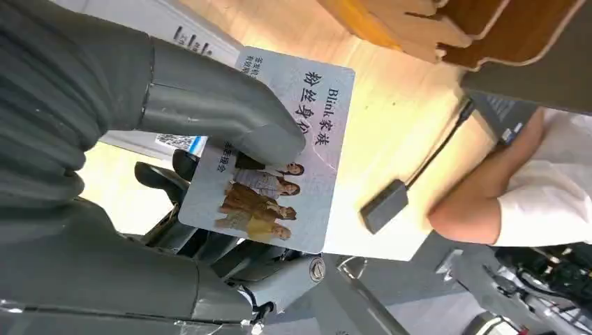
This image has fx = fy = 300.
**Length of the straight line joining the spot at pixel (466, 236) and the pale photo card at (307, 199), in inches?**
19.6 inches

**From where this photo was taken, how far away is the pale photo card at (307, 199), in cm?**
11.9 centimeters

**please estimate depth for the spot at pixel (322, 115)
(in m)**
0.128 meters

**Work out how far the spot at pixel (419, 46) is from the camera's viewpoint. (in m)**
0.195 meters

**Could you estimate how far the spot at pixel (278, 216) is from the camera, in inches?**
4.6 inches

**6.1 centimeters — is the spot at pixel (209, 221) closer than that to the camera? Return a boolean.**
false

